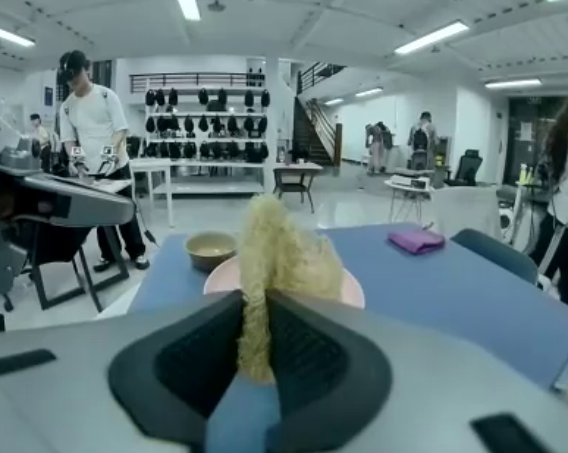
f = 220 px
For pixel <257, 260> versus pixel <166, 227>, closer to the camera is pixel <257, 260>.
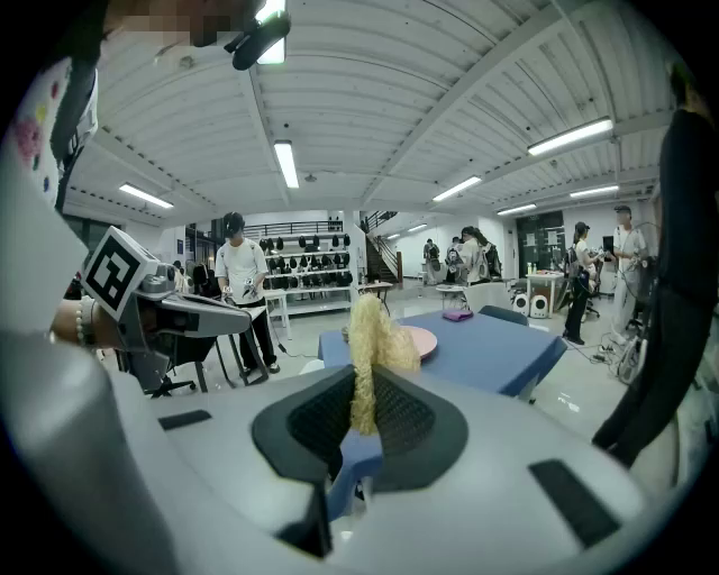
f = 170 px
For pixel <403, 389> versus pixel <351, 405>, closer to the camera is pixel <403, 389>.
